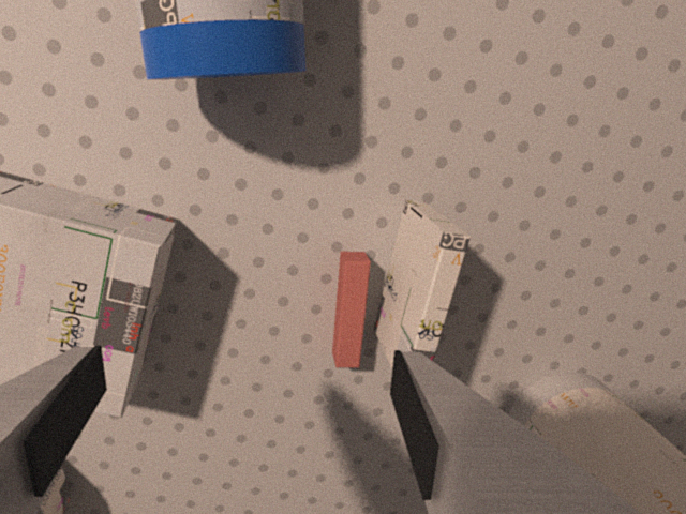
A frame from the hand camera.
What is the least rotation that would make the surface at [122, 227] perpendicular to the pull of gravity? 90°
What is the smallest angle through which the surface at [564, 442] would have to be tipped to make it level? 90°
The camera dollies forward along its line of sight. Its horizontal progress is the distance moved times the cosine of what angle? 68°
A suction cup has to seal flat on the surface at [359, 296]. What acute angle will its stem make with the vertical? 1°
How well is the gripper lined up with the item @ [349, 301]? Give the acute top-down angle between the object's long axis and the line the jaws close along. 89°
